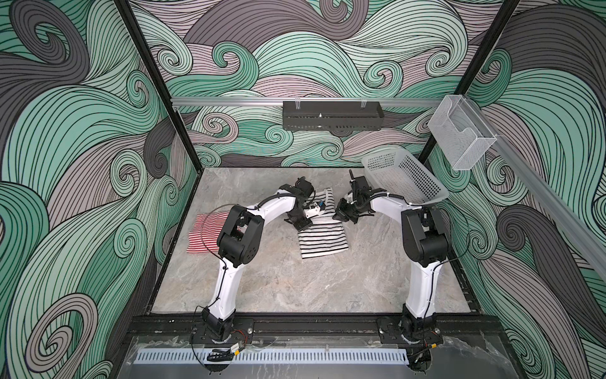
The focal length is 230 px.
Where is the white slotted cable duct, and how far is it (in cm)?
(190, 357), 70.8 cm
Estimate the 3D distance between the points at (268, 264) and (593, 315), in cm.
88.0
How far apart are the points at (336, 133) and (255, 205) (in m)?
0.670
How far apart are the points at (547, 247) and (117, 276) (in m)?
1.258
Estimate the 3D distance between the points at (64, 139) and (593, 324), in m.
1.317
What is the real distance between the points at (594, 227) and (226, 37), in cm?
115.1
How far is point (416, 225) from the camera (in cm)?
55.1
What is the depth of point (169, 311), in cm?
79.6
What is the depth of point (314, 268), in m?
0.889
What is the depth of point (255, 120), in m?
1.076
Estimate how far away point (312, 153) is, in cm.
121.7
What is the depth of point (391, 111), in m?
1.030
